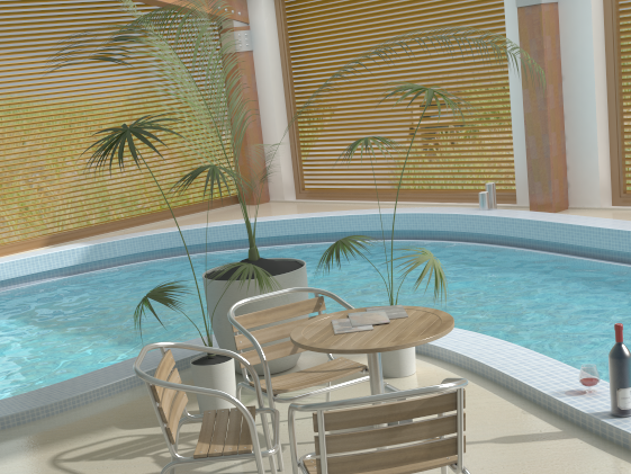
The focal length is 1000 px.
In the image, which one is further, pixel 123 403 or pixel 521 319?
pixel 521 319

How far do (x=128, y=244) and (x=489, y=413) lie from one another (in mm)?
7807

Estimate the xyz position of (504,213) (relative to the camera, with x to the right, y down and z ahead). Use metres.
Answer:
(2.01, -0.24, 10.89)

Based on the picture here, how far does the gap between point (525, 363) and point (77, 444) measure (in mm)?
2529

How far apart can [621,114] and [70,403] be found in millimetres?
7204

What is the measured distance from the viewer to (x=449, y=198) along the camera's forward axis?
41.5 feet

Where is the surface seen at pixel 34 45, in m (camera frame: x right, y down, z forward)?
(-3.66, -2.49, 12.92)

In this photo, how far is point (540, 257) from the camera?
1009cm

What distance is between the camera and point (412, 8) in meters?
12.9

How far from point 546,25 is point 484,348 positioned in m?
5.67

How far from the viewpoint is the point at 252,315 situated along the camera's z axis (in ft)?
16.3

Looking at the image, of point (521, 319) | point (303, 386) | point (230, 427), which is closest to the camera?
point (230, 427)

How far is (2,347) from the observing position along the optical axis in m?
8.72

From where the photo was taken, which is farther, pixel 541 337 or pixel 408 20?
pixel 408 20

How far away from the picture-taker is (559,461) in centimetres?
448

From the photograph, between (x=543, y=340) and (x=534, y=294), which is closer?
(x=543, y=340)

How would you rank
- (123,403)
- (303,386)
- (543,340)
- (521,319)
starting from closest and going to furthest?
(303,386), (123,403), (543,340), (521,319)

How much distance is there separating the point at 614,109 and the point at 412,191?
3.02m

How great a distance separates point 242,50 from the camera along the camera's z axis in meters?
14.3

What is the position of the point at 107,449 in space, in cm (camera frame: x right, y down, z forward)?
(-110, 112, 515)

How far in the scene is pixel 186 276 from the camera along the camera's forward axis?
11116mm

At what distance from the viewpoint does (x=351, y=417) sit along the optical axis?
11.2ft

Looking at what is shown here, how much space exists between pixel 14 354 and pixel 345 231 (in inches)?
192
